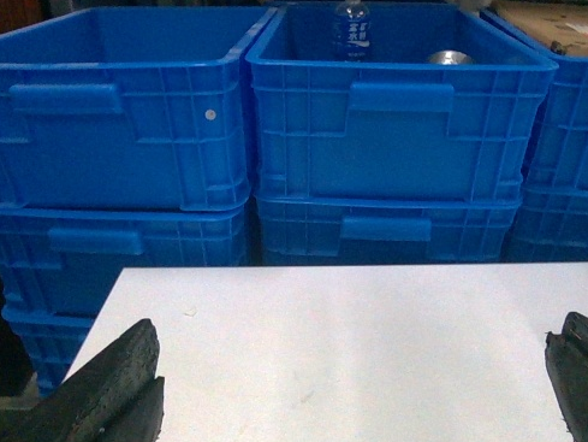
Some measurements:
Quick sanity check: is the large blue crate at (393, 125) closer than 9 in to the end effector tips? Return a boolean.
=> false
